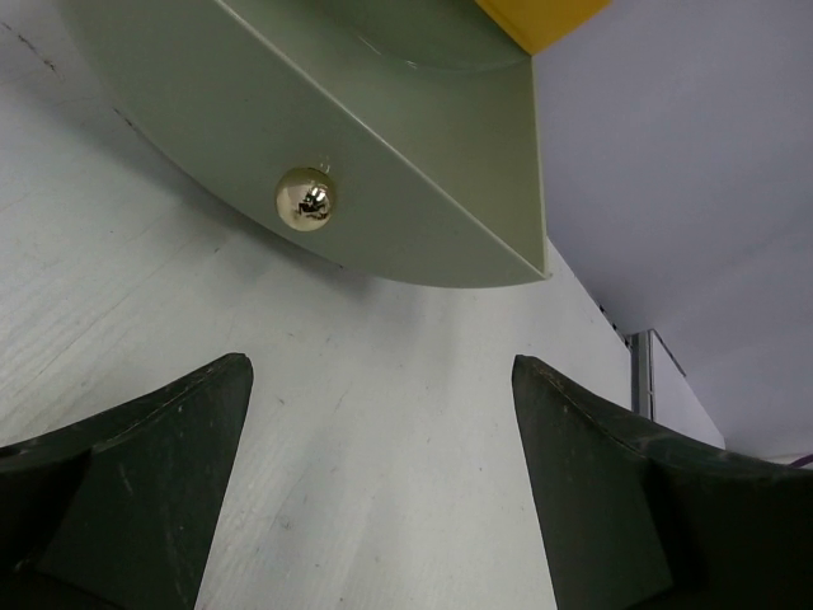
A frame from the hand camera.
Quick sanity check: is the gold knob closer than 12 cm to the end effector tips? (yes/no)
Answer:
yes
